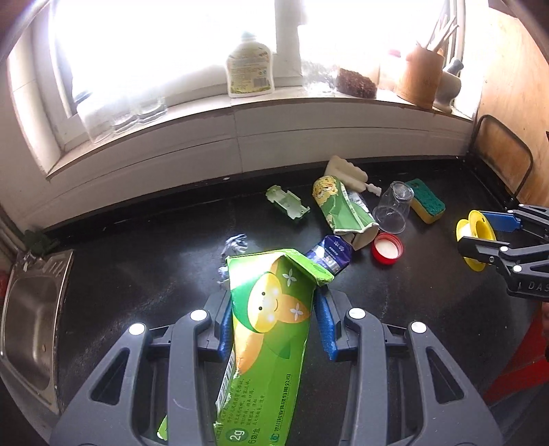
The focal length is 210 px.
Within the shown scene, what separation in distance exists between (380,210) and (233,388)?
35.0 cm

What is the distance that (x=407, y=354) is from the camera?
5.7cm

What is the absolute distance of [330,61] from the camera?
28.2 cm

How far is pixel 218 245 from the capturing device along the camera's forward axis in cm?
32.8

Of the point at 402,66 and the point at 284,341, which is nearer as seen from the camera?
the point at 284,341

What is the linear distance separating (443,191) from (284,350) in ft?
1.776

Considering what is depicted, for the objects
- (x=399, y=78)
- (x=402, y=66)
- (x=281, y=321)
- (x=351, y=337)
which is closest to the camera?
(x=351, y=337)

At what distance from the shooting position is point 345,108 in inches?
12.60

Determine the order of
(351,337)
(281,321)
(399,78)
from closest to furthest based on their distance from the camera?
(351,337) < (281,321) < (399,78)

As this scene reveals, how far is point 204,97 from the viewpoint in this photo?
0.331 metres

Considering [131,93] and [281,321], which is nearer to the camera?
[281,321]

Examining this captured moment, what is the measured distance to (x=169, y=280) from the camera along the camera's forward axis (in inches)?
11.27

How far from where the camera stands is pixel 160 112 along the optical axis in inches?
11.46

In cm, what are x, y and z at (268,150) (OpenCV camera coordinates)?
(-1.3, -12.8, 36.0)

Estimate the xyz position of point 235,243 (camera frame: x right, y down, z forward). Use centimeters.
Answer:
(-5.3, 2.7, 27.6)

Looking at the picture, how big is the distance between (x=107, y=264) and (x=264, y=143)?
0.374 metres

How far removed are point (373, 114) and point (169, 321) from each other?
0.488 m

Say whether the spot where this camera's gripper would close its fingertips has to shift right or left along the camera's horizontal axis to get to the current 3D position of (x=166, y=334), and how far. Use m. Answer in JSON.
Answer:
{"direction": "left", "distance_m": 0.044}

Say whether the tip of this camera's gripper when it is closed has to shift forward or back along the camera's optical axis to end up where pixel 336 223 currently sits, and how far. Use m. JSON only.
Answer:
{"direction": "forward", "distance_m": 0.155}

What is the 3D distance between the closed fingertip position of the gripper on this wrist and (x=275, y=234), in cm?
20.9

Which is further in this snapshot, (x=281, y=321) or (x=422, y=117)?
(x=422, y=117)

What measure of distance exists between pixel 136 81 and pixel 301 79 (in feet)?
1.024

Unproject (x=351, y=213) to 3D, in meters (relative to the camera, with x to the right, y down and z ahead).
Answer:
(0.114, -0.014, 0.301)

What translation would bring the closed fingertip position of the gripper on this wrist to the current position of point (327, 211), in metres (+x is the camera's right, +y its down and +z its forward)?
(0.079, -0.052, 0.180)

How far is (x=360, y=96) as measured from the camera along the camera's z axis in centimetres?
30.8

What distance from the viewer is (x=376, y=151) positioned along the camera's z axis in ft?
1.321

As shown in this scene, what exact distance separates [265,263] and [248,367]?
5.1 cm
